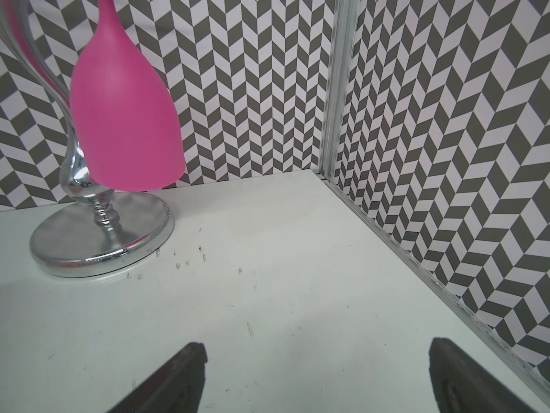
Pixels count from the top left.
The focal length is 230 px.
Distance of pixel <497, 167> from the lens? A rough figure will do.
10 in

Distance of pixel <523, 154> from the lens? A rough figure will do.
9 in

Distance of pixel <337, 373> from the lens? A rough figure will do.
8 in

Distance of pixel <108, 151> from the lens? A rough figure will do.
9 in

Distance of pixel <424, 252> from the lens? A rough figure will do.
14 in

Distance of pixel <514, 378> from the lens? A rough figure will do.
8 in

